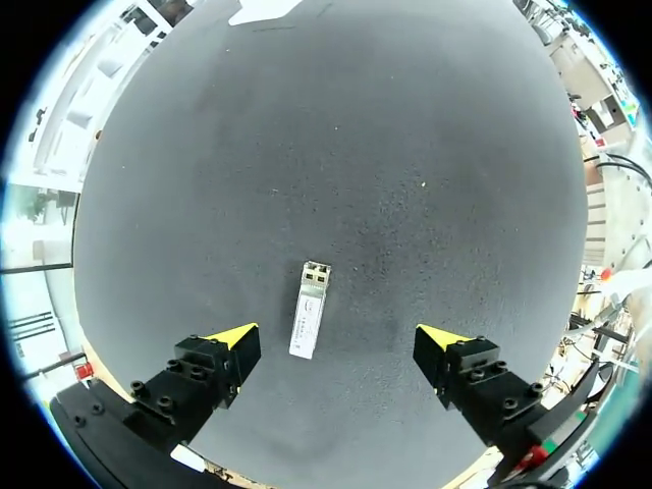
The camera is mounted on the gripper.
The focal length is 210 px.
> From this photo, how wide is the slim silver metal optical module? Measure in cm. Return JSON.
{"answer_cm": 1.4}
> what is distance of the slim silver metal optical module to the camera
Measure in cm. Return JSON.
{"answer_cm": 11.3}
